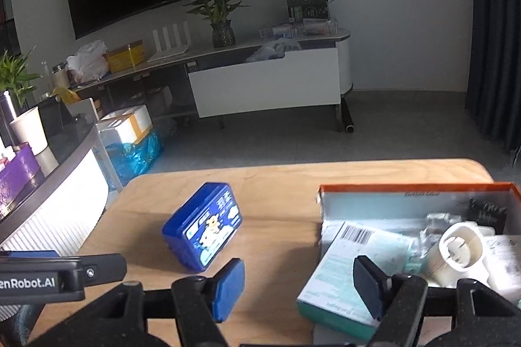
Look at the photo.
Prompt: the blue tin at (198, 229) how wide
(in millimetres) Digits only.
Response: 62

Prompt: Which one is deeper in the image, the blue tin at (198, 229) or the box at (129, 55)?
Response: box

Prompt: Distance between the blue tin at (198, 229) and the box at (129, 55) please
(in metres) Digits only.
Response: 1.44

